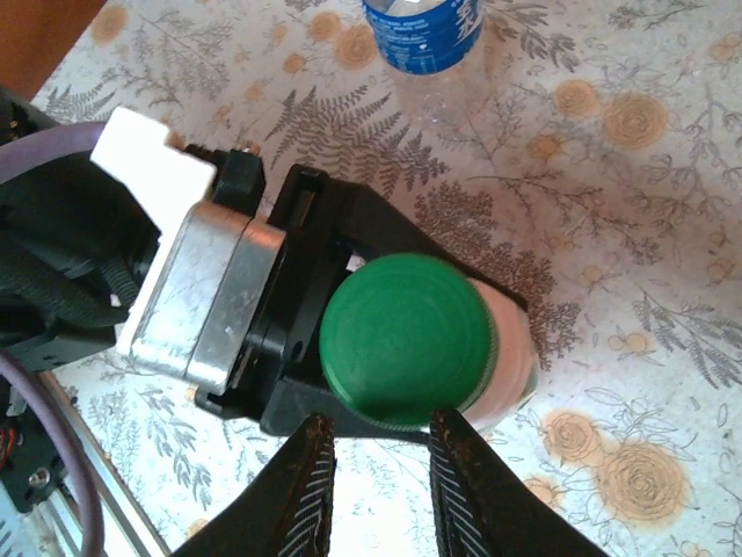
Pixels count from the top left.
Operator: Sorting the green cap seen at 408,335 and the bottle seen at 429,40 by pixel row counted from the top, smallest first, which ends up first in the list: the green cap seen at 408,335 or the bottle seen at 429,40?
Robot: The bottle.
Operator: First claim: the bottle seen at 429,40 is nearer the camera than the green cap seen at 408,335. Second claim: the green cap seen at 408,335 is nearer the camera than the bottle seen at 429,40. Which is false, the first claim or the second claim?
Robot: The first claim.
Operator: Would the bottle seen at 429,40 lead if the green cap seen at 408,335 and the bottle seen at 429,40 got reeled in toward the camera together?
Robot: No.
Operator: Using screen coordinates where y increases downward, is the dy needed to move a cursor from the bottle seen at 429,40 to the green cap seen at 408,335 positive or negative?
Robot: Positive.
